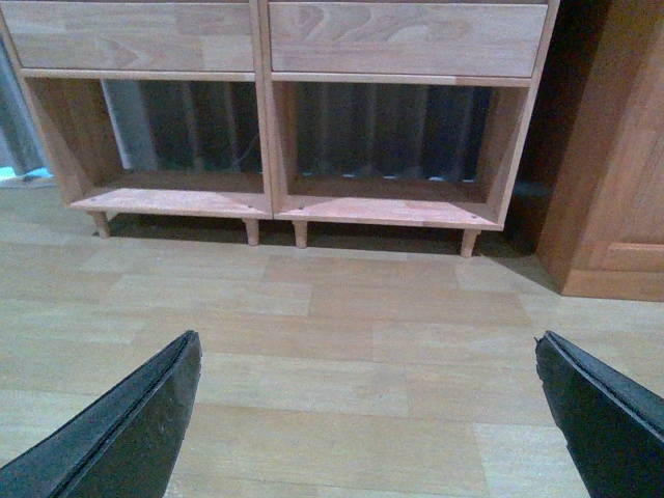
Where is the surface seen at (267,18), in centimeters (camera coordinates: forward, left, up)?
(85.1, 13.6, 49.0)

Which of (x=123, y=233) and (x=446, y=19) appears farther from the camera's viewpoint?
(x=123, y=233)

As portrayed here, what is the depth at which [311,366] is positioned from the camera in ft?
2.616

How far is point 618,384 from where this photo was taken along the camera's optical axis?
0.078 m

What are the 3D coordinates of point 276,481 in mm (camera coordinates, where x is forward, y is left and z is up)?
(609, 83, -338)

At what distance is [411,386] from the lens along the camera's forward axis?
75.9 centimetres

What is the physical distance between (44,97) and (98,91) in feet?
0.589

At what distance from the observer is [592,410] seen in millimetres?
81

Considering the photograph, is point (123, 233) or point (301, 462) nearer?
point (301, 462)

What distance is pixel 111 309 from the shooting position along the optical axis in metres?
0.937

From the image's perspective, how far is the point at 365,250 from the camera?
116.0 centimetres

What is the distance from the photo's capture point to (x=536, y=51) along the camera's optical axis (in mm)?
837

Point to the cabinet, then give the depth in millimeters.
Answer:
[613,156], 810 millimeters

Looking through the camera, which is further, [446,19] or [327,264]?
[327,264]

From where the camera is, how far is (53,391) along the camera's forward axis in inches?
28.98

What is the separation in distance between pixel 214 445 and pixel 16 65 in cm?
95.6

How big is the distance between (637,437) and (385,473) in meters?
0.625

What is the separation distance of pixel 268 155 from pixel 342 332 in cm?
46.8
